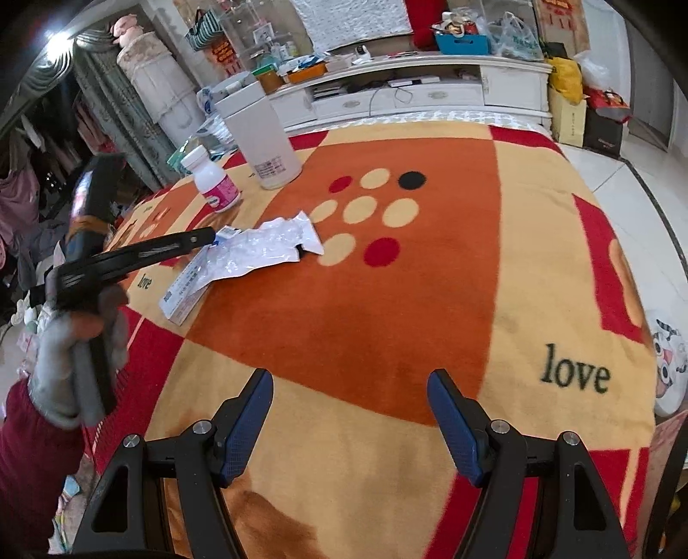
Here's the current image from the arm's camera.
Q: What's the range from the camera to the tall white container @ [260, 138]? I need it in centimetres.
A: 27.5
Q: depth from camera for the surface at [292, 251]
I need it in centimetres.
A: 22.4
Q: Out of the pink-labelled bottle @ [213, 181] and the white box @ [185, 290], which is closer in?
A: white box
Q: Going by depth from the camera, is the surface at [167, 377] the nearer one relative to the surface at [432, 363]? Reply YES or NO.
A: NO
Q: Answer this for the image: the tabletop @ [430, 310] closer to the camera than the surface at [486, 358]? Reply YES or NO.
A: NO
Q: When you look at this photo, can you tell me which of the two, the surface at [145, 295] or the surface at [239, 403], is positioned farther away from the camera that took it?
A: surface at [145, 295]
Q: How far away does the surface at [265, 517] sit from the point where this was shot? I need it in centimetres.
A: 12.6
